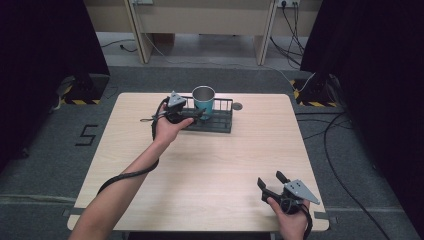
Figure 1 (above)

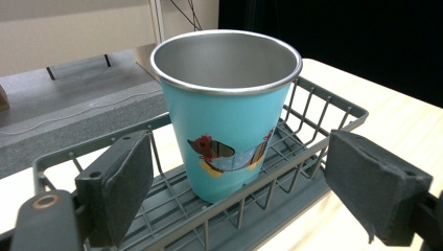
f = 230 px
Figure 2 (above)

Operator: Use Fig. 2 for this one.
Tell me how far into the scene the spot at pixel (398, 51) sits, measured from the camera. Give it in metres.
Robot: 0.800 metres
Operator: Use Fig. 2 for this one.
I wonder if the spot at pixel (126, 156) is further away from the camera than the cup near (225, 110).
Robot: no
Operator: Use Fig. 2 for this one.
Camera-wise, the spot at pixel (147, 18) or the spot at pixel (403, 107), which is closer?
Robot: the spot at pixel (403, 107)
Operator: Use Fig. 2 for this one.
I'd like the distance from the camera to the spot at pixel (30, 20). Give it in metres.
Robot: 1.147 metres
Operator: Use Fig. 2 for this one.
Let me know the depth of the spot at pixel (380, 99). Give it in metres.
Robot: 0.401 metres
